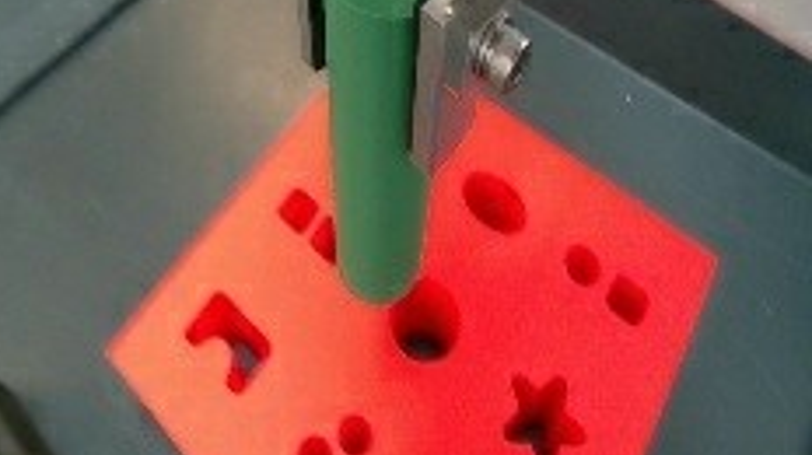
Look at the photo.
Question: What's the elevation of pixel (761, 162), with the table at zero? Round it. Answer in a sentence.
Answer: It's 0 cm up.

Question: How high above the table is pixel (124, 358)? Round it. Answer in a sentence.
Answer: Its height is 5 cm.

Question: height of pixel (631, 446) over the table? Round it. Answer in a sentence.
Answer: Its height is 5 cm.

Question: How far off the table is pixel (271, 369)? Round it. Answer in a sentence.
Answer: Its height is 5 cm.

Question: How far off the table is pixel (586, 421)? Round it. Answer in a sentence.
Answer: It's 5 cm up.

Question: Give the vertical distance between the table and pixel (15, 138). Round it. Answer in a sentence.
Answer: It's 0 cm up.

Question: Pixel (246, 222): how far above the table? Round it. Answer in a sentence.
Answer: It's 5 cm up.

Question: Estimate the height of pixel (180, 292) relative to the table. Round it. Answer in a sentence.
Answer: Its height is 5 cm.

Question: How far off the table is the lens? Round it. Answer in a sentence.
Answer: The camera is at 31 cm.

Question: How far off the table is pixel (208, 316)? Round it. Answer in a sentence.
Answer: Its height is 4 cm.

